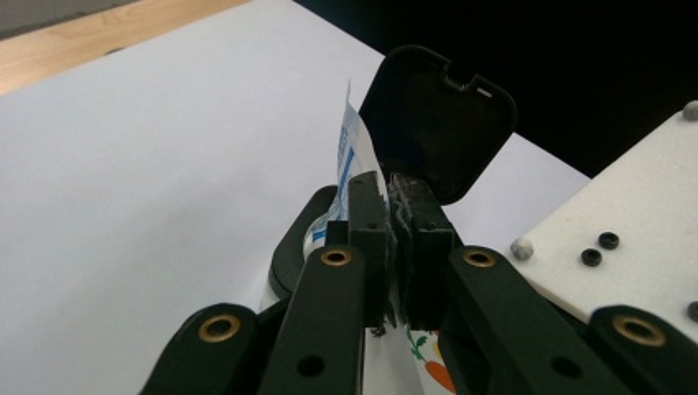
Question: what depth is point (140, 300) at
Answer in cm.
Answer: ~21.6 cm

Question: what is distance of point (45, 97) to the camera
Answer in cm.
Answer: ~28.4 cm

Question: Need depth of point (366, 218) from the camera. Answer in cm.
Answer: ~8.8 cm

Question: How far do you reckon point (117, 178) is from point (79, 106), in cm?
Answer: ~8.3 cm

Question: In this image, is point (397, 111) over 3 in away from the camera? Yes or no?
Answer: yes

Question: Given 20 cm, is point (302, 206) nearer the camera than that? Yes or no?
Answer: no

